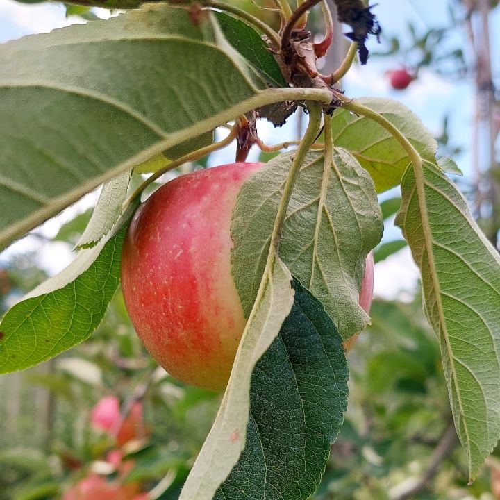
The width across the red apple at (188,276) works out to 74 millimeters.
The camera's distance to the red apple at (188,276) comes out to 267 millimeters.
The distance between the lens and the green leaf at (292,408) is 255 millimeters.
